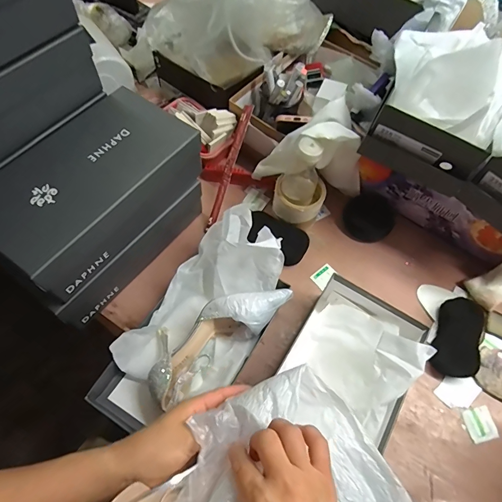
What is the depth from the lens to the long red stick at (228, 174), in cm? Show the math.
Edges: (249, 105), (210, 226)
Real size across the line of sight ~ 23.9 cm
Size in pixels = sqrt((249 - 210)**2 + (226 - 105)**2) = 127 px
Focal length ~ 350 px
Depth = focal length * real size / size in pixels = 350 * 23.9 / 127 = 65.9 cm
